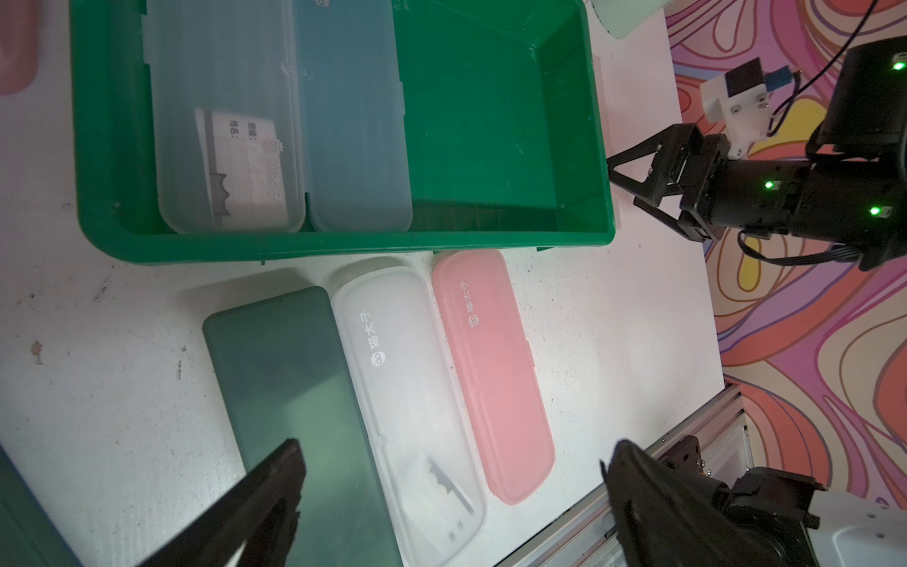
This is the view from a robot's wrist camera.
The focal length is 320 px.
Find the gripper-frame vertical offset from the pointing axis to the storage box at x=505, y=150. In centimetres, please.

5.0 cm up.

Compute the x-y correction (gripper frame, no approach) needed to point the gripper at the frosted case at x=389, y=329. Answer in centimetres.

4.9 cm to the left, then 5.0 cm down.

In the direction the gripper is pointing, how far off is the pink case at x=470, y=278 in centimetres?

18.5 cm.

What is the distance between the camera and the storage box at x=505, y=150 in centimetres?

33.1 cm.

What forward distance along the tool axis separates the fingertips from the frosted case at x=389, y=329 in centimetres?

13.2 cm.

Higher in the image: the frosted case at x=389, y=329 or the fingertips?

The frosted case at x=389, y=329.

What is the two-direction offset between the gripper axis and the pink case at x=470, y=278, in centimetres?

1.4 cm to the right, then 3.7 cm down.

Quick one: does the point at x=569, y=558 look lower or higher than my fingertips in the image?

Lower.

